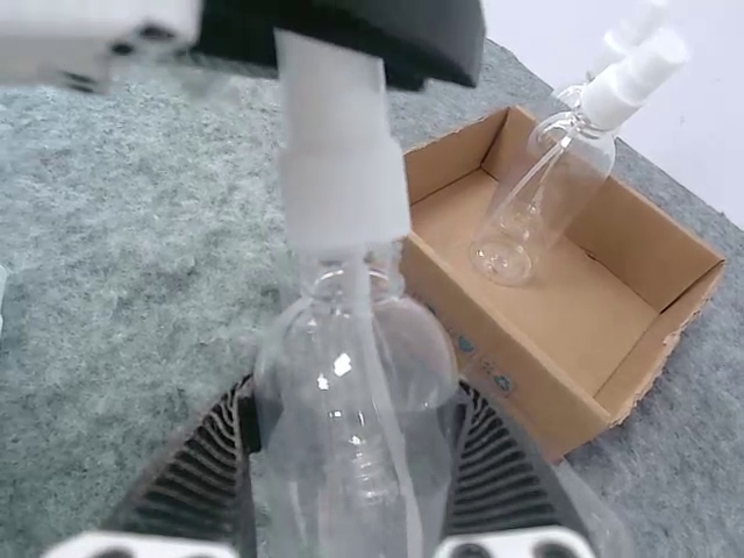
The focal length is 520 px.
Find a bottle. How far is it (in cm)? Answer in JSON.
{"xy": [566, 162], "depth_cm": 25.5}
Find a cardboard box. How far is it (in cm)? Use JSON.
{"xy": [570, 348], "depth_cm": 29.1}
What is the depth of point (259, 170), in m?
0.311
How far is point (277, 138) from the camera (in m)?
0.333
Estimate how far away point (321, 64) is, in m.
0.091
